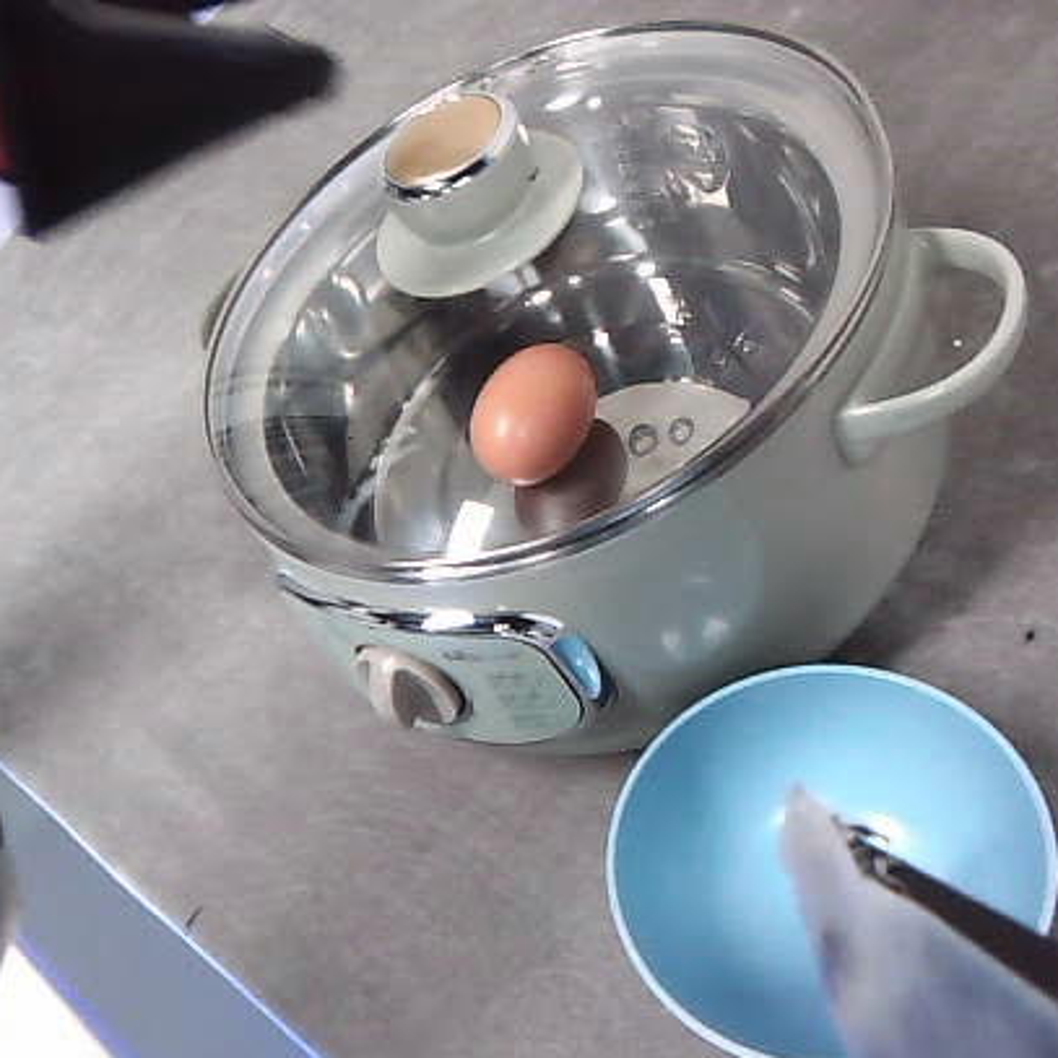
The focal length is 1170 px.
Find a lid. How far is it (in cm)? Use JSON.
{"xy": [703, 211], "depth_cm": 42.4}
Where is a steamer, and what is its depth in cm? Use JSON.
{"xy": [729, 586], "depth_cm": 34.6}
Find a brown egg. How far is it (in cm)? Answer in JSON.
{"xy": [534, 414], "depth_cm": 42.9}
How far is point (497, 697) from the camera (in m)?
0.37
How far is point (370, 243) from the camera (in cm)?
45.7
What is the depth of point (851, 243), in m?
0.34
